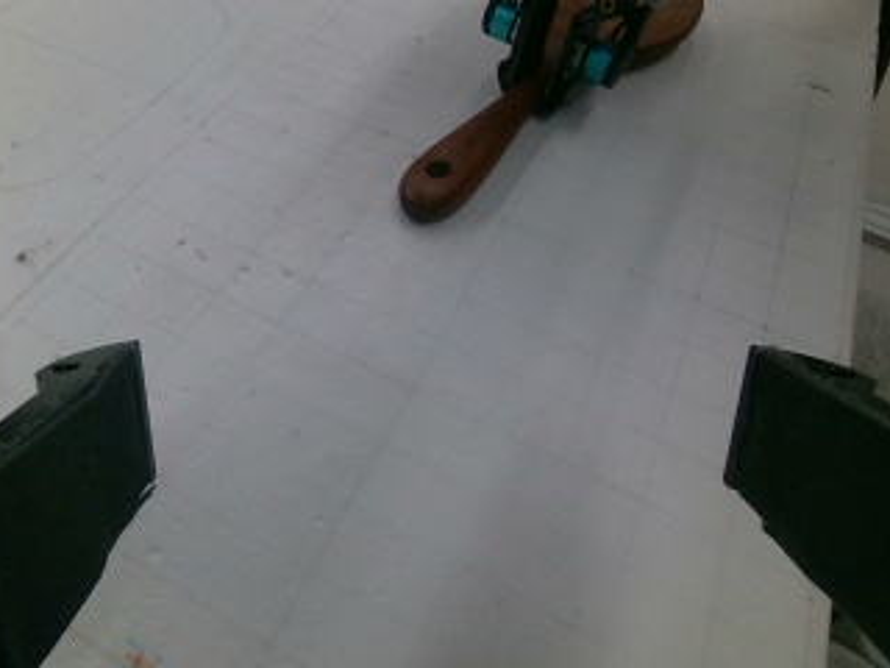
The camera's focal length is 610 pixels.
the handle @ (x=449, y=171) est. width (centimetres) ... 1.9
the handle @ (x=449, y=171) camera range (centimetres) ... 22.0
